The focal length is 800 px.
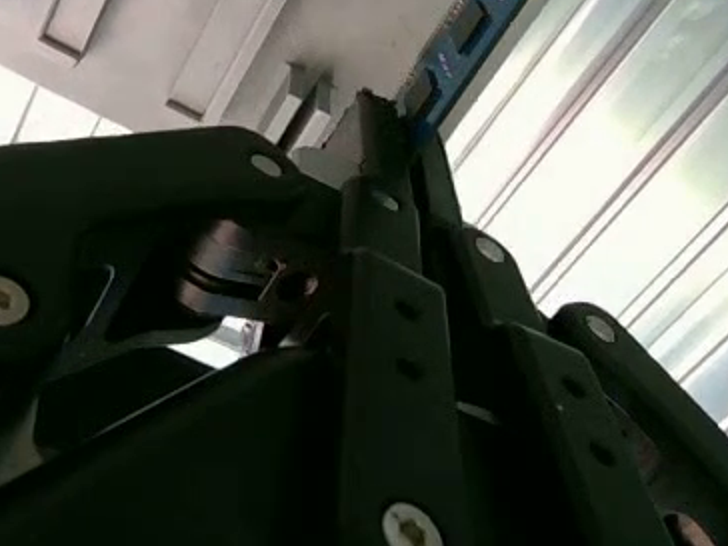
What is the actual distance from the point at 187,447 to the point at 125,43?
20.4 centimetres

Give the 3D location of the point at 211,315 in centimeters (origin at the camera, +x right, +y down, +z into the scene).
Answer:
(-2.2, 0.6, 11.5)

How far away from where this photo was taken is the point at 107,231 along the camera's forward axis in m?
0.091

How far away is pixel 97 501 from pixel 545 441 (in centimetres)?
4.8

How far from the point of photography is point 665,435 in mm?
112

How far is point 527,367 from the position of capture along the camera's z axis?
10.0 centimetres

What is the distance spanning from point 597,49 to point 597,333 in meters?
0.164

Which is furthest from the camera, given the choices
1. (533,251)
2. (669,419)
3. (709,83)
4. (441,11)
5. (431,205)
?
(533,251)

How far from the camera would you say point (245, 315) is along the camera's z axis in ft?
0.377

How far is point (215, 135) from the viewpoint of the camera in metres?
0.116

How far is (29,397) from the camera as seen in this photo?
2.94 inches

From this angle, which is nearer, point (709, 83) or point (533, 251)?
point (709, 83)

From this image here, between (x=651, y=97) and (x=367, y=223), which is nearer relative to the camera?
(x=367, y=223)

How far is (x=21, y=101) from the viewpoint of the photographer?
26.5cm

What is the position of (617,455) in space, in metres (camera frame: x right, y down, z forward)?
(0.028, 0.020, 0.091)

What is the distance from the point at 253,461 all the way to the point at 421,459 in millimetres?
16

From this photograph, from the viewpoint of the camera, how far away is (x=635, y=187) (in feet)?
0.956

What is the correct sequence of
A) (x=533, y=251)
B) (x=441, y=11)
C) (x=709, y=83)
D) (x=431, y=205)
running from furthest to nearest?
(x=533, y=251), (x=709, y=83), (x=441, y=11), (x=431, y=205)

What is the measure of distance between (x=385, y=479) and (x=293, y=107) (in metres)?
0.182

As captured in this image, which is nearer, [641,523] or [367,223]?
[641,523]

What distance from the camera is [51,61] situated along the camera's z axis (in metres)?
0.249

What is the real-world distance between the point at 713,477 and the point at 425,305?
44 millimetres

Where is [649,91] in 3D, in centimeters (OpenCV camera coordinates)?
(9.7, -6.2, 27.0)
